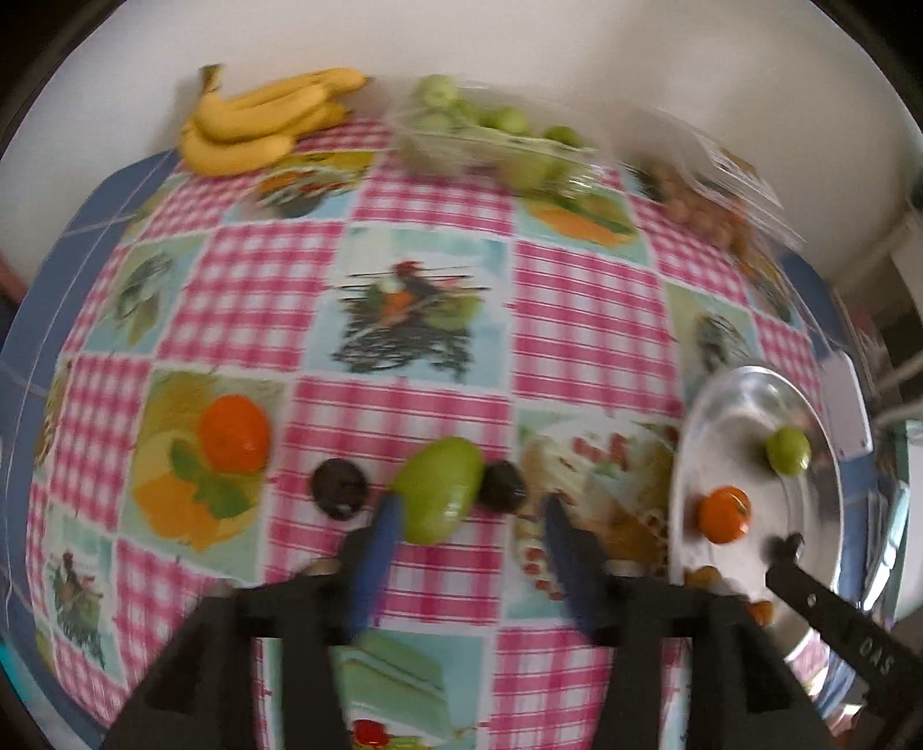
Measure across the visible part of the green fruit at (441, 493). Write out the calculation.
Physical span ~ 3.5 cm
Opposite edges: (404, 465), (467, 513)
Span in the image = sqrt((467 - 404)**2 + (513 - 465)**2) = 79 px
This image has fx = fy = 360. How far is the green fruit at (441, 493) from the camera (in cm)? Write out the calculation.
Distance from the camera = focal length * physical span / span in the image = 360 * 3.5 / 79 = 15.9 cm
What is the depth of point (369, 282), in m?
0.21
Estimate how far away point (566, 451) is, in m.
0.19
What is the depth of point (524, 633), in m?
0.16
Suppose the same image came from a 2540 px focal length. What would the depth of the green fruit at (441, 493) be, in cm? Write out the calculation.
Distance from the camera = focal length * physical span / span in the image = 2540 * 3.5 / 79 = 112.5 cm
